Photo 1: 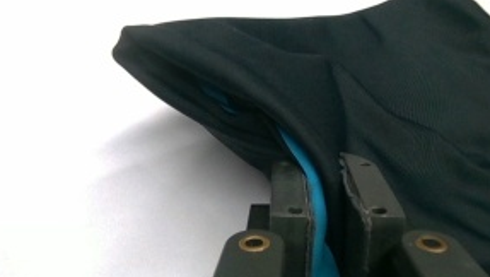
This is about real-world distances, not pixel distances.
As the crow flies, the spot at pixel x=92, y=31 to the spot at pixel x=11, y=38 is 29 mm.
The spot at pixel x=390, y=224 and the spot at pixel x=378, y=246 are 5 mm apart.
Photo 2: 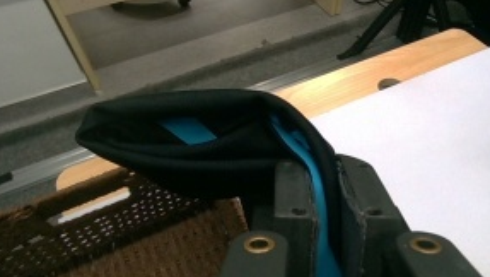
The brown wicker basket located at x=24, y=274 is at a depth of 407 mm.
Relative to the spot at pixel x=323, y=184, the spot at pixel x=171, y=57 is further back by 1594 mm.
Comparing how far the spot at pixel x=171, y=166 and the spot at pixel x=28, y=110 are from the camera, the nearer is the spot at pixel x=171, y=166.
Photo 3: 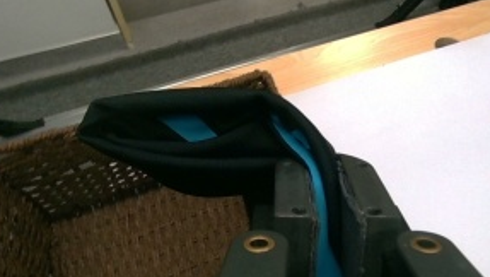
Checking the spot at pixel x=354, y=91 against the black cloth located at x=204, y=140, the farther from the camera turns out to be the spot at pixel x=354, y=91.
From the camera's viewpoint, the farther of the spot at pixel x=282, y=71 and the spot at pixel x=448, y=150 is the spot at pixel x=282, y=71.
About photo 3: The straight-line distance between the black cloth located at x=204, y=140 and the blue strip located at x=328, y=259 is 54 mm.
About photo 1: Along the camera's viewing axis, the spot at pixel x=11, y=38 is 156 mm out.
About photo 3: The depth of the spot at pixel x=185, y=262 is 369 mm.
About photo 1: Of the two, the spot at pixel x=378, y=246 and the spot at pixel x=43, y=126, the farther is the spot at pixel x=43, y=126.
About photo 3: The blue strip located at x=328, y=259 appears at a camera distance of 88 mm.
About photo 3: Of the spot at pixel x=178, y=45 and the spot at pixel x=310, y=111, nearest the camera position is the spot at pixel x=310, y=111.
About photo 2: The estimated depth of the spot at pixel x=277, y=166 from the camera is 108 mm.
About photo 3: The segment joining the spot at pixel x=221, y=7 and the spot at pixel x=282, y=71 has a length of 1211 mm.
